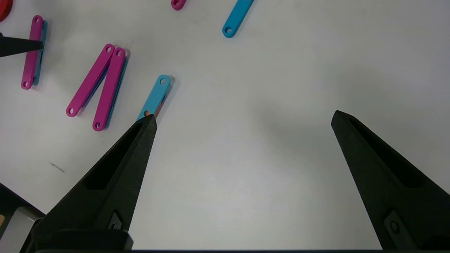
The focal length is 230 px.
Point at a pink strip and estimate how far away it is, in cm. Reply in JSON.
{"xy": [100, 64], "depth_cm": 34.7}
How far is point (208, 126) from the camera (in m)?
0.306
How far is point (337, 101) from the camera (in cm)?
27.1
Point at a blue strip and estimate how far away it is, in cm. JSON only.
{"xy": [236, 20], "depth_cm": 30.5}
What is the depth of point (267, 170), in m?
0.281
